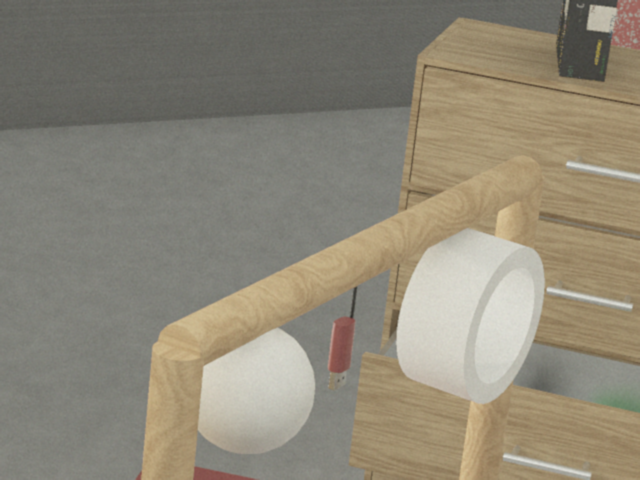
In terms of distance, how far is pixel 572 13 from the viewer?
8.349 feet

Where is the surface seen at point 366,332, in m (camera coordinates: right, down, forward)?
(0.086, 0.172, 3.887)

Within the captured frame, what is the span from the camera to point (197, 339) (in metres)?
1.07

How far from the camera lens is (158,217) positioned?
4329mm

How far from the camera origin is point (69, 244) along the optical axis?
13.574ft

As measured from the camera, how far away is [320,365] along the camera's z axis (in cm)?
372.7

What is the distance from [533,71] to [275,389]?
60.01 inches

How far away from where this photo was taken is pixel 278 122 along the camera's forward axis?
500.8cm

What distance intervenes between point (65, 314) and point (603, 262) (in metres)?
1.47

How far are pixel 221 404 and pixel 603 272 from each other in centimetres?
154.0

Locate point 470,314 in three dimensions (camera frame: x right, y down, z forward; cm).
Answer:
(9.1, 4.5, 126.8)

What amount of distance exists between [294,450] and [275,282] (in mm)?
2290

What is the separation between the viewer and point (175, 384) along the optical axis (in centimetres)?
106.7

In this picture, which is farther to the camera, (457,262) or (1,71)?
(1,71)

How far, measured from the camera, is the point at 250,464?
10.968ft

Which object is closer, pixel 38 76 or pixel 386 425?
pixel 386 425

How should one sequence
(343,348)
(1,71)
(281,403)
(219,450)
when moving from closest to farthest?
1. (281,403)
2. (343,348)
3. (219,450)
4. (1,71)
